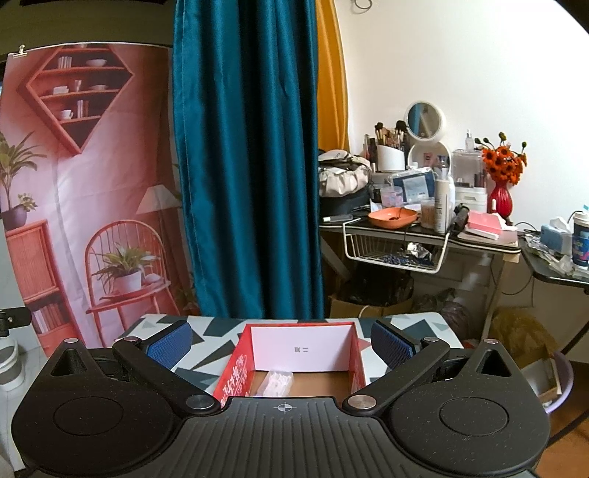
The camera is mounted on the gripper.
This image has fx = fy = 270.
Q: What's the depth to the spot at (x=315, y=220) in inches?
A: Looks like 35.1 inches.
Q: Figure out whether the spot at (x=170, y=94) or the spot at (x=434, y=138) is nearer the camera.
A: The spot at (x=434, y=138) is closer to the camera.
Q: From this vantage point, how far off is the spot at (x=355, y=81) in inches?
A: Its depth is about 42.5 inches.
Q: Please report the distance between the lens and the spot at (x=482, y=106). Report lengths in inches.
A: Approximately 30.8 inches.
